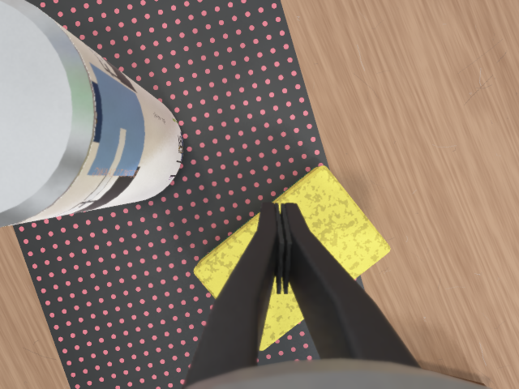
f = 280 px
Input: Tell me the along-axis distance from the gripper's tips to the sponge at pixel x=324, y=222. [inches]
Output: Approximately 1.4 inches.
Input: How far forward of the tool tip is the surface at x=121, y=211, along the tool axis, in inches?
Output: Approximately 2.4 inches.
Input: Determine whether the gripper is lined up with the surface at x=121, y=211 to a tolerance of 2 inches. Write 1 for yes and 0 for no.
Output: 0
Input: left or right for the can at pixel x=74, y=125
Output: Left.
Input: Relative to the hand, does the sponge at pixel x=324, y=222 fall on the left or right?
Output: Right.
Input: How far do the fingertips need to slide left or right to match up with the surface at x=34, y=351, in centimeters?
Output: Left by 16.9 centimeters.
